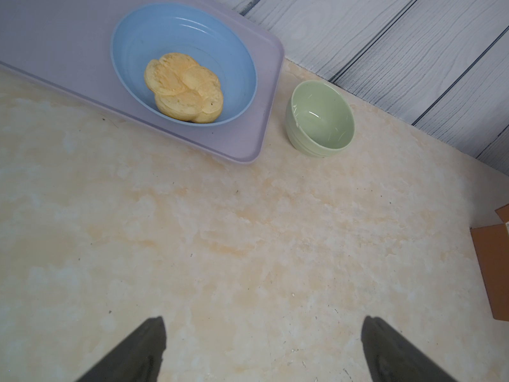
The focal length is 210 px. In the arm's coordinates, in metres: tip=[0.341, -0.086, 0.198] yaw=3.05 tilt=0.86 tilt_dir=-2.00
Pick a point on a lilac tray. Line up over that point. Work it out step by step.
Lilac tray: at (47, 40)
Going straight down, the gripper lands at: (202, 294)
Gap right in the image ≈ -0.211 m
Gap up in the image ≈ 0.279 m
Image right, in the arm's axes = (cos(yaw), sin(yaw)) = (cos(3.05), sin(3.05)) = (-0.996, 0.091)
Image up, in the arm's axes = (-sin(yaw), cos(yaw)) = (-0.091, -0.996)
Move = gap right × image right + gap up × image up = -0.211 × (-0.996, 0.091) + 0.279 × (-0.091, -0.996) = (0.185, -0.297) m
New position = tip + move = (0.341, -0.086) + (0.185, -0.297) = (0.526, -0.383) m
Distance to move = √(0.185² + (-0.297)²) = 0.350 m
Already lined up (within 0.02 m)? 0.350 ≥ 0.02, so no
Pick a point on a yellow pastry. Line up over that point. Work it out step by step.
Yellow pastry: at (183, 84)
Going straight down, the gripper lands at: (202, 294)
Gap right in the image ≈ -0.049 m
Gap up in the image ≈ 0.242 m
Image right, in the arm's axes = (cos(yaw), sin(yaw)) = (cos(3.05), sin(3.05)) = (-0.996, 0.091)
Image up, in the arm's axes = (-sin(yaw), cos(yaw)) = (-0.091, -0.996)
Move = gap right × image right + gap up × image up = -0.049 × (-0.996, 0.091) + 0.242 × (-0.091, -0.996) = (0.027, -0.245) m
New position = tip + move = (0.341, -0.086) + (0.027, -0.245) = (0.368, -0.331) m
Distance to move = √(0.027² + (-0.245)²) = 0.246 m
Already lined up (within 0.02 m)? 0.246 ≥ 0.02, so no
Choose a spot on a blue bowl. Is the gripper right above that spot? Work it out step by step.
Blue bowl: at (159, 29)
Going straight down, the gripper lands at: (202, 294)
Gap right in the image ≈ -0.092 m
Gap up in the image ≈ 0.344 m
Image right, in the arm's axes = (cos(yaw), sin(yaw)) = (cos(3.05), sin(3.05)) = (-0.996, 0.091)
Image up, in the arm's axes = (-sin(yaw), cos(yaw)) = (-0.091, -0.996)
Move = gap right × image right + gap up × image up = -0.092 × (-0.996, 0.091) + 0.344 × (-0.091, -0.996) = (0.060, -0.351) m
New position = tip + move = (0.341, -0.086) + (0.060, -0.351) = (0.401, -0.437) m
Distance to move = √(0.060² + (-0.351)²) = 0.356 m
Lined up (within 0.02 m)? 0.356 ≥ 0.02, so no
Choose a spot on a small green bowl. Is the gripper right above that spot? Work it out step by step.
Small green bowl: at (318, 112)
Going straight down, the gripper lands at: (202, 294)
Gap right in the image ≈ 0.165 m
Gap up in the image ≈ 0.262 m
Image right, in the arm's axes = (cos(yaw), sin(yaw)) = (cos(3.05), sin(3.05)) = (-0.996, 0.091)
Image up, in the arm's axes = (-sin(yaw), cos(yaw)) = (-0.091, -0.996)
Move = gap right × image right + gap up × image up = 0.165 × (-0.996, 0.091) + 0.262 × (-0.091, -0.996) = (-0.188, -0.246) m
New position = tip + move = (0.341, -0.086) + (-0.188, -0.246) = (0.153, -0.332) m
Distance to move = √((-0.188)² + (-0.246)²) = 0.310 m
Lined up (within 0.02 m)? 0.310 ≥ 0.02, so no
